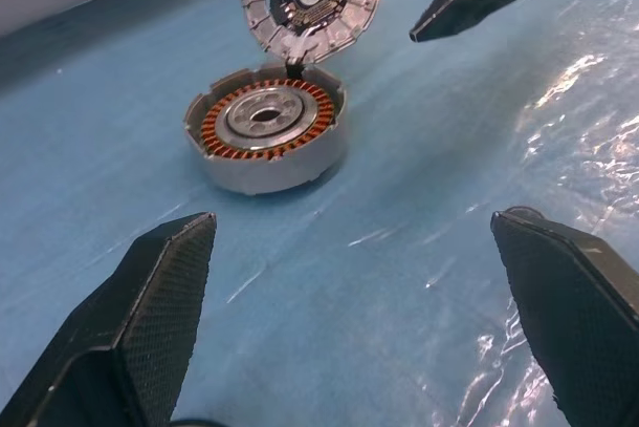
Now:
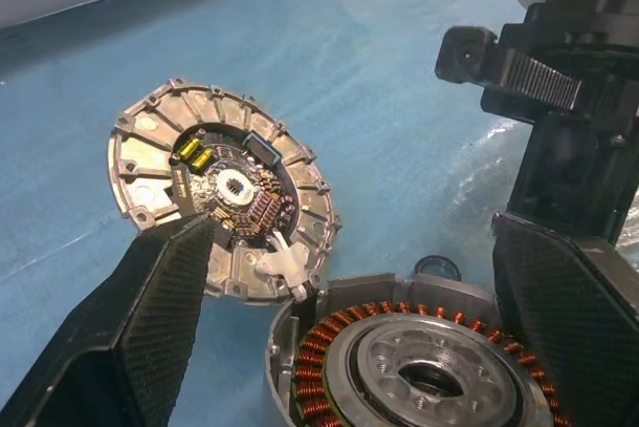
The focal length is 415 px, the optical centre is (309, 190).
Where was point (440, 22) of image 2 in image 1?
out of view
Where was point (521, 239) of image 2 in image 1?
on the gripper
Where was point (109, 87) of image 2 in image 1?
[165, 67]
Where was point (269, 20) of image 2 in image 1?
out of view
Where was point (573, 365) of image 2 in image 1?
on the gripper
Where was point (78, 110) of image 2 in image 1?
[140, 91]
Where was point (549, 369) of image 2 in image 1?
on the gripper
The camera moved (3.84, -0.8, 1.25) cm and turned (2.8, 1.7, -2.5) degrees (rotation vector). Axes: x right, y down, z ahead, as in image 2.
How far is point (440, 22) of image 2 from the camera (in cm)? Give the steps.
Same point in image 1: out of view, so can't triangulate
Estimated depth ~ 38.5 cm
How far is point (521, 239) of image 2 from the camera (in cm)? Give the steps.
Same point in image 1: it moves with the camera, so can't triangulate
Estimated depth ~ 9.1 cm
